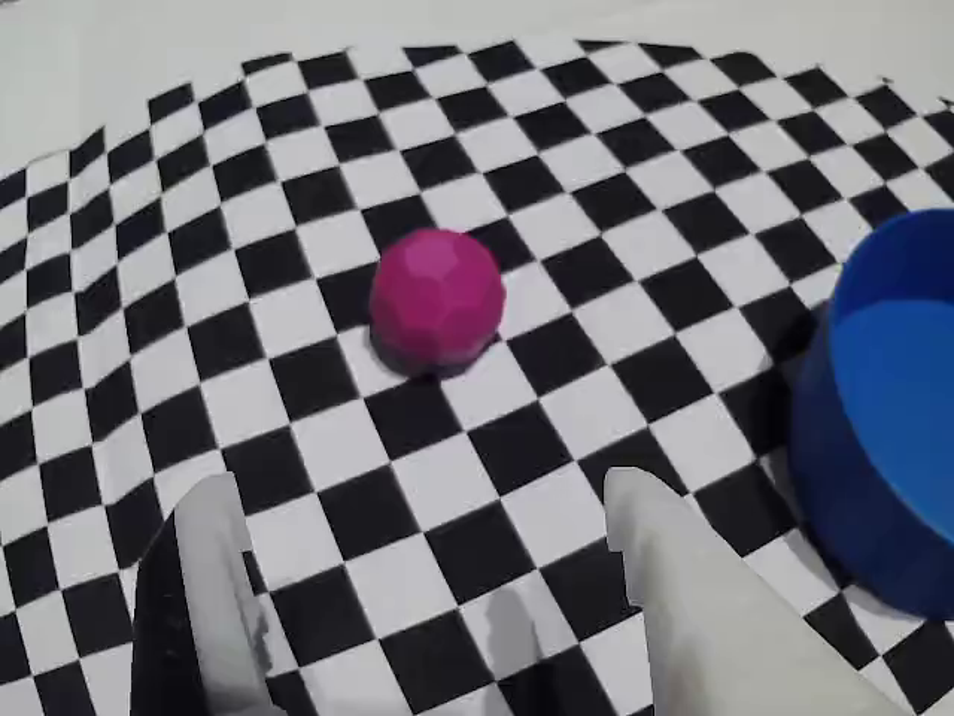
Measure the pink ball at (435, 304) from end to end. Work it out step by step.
Real size ≈ 3.2 cm
Edges: (427, 365), (446, 232)
Apparent size = √((446 − 427)² + (365 − 232)²) = 134 px
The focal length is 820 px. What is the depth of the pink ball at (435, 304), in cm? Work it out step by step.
Distance = focal length × real size ÷ apparent size = 820 × 3.2 ÷ 134 = 19.6 cm
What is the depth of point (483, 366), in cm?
21.2
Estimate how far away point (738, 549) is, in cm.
18.2
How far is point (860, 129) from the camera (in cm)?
26.2
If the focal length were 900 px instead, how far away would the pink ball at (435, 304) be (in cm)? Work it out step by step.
Distance = focal length × real size ÷ apparent size = 900 × 3.2 ÷ 134 = 21.5 cm
